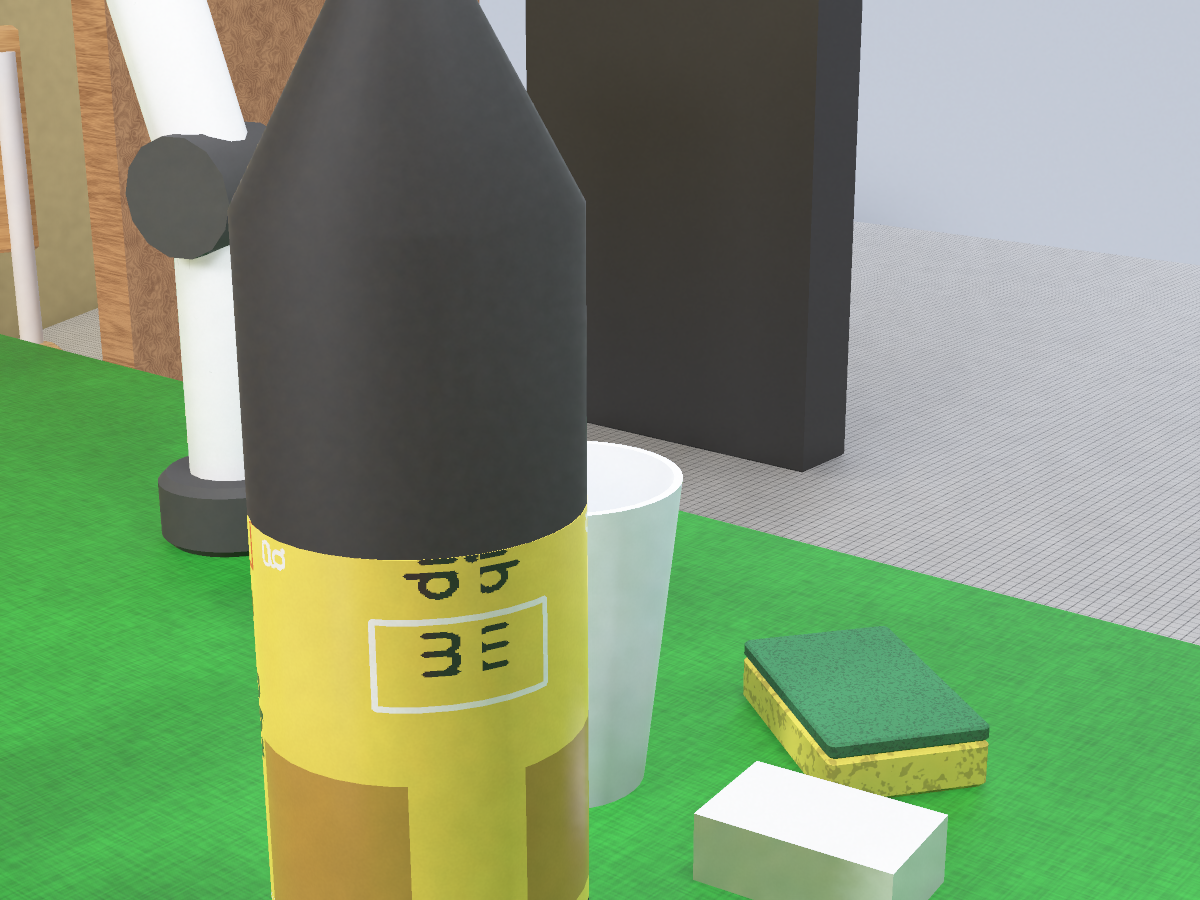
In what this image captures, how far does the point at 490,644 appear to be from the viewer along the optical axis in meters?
0.432

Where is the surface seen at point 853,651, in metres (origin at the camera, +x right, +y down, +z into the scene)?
(0.099, 0.078, 0.689)

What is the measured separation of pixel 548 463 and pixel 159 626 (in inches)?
15.64

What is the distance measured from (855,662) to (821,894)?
14.5 centimetres

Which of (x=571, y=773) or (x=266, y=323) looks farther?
(x=571, y=773)

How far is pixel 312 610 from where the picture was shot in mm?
431

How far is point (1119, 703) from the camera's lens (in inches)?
27.60

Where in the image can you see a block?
(816, 841)

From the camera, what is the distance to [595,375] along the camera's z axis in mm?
3470

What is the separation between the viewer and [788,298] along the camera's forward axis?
3.138 m

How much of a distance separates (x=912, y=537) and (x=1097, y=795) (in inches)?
89.82

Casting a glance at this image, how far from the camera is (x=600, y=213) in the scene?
11.044ft

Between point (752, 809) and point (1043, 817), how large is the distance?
0.114m

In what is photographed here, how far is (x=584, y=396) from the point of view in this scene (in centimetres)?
44.7

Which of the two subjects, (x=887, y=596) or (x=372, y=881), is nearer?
(x=372, y=881)

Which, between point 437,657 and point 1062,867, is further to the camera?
point 1062,867

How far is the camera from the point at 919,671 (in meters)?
0.672

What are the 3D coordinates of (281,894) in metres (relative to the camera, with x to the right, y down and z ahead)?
(-0.085, 0.118, 0.471)
